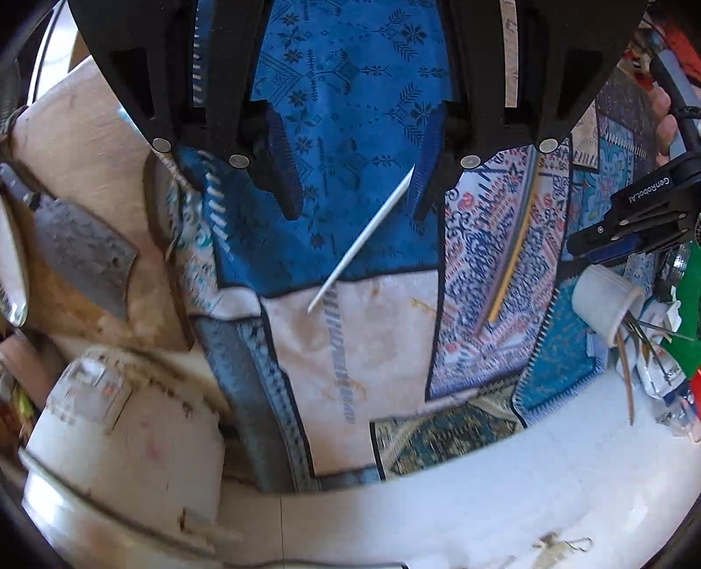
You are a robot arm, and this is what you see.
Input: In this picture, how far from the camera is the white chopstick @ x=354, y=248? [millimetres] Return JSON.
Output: {"result_mm": 212}
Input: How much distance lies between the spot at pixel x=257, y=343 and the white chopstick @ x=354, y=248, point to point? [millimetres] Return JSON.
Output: {"result_mm": 126}
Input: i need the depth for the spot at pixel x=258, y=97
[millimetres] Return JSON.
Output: {"result_mm": 153}
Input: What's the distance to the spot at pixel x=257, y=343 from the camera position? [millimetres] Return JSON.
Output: {"result_mm": 237}
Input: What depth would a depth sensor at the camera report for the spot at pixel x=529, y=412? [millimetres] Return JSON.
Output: {"result_mm": 343}
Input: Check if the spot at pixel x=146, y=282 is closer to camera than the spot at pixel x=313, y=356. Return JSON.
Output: {"result": true}
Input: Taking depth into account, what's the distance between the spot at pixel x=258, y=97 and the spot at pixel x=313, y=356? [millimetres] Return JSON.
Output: {"result_mm": 235}
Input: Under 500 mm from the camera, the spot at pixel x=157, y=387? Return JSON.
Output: {"result": true}
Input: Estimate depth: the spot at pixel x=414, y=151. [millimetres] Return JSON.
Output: {"result_mm": 189}
